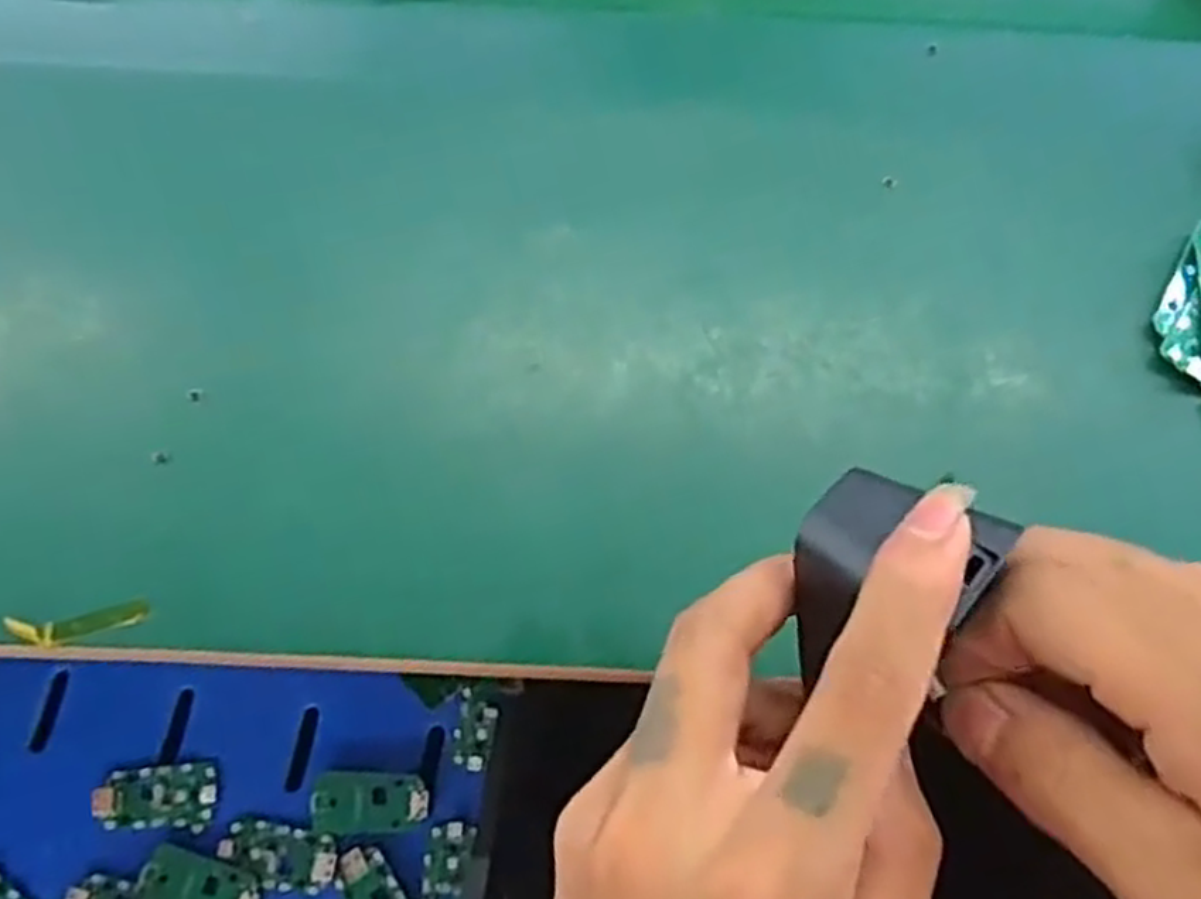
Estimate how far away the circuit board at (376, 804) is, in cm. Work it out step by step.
Edges: (310, 802), (429, 802)
Physical size ≈ 6.4 cm
Apparent size = 429 - 310 = 119 px
Focal length ≈ 980 px
Distance from the camera = focal length × physical size / apparent size = 980 × 6.4 / 119 = 52.7 cm
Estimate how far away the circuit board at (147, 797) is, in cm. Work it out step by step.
Edges: (90, 799), (220, 799)
Physical size ≈ 7.0 cm
Apparent size = 220 - 90 = 130 px
Distance from the camera = focal length × physical size / apparent size = 980 × 7.0 / 130 = 52.8 cm
